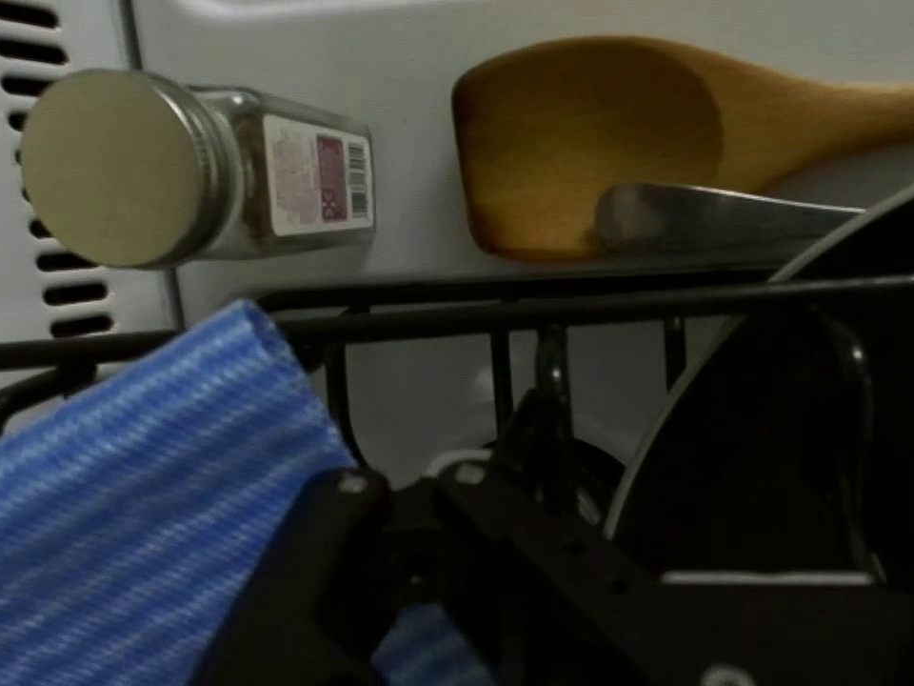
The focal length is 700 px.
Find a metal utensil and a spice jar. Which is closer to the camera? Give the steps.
Metal utensil: pixel (655, 217), depth ~ 22.2 cm
Spice jar: pixel (177, 172), depth ~ 15.0 cm
Depths: 15.0 < 22.2
Closer: spice jar
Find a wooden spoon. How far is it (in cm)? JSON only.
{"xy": [596, 112], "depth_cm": 22.4}
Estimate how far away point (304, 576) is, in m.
0.094
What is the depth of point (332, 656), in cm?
8.0
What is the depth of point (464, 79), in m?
0.225
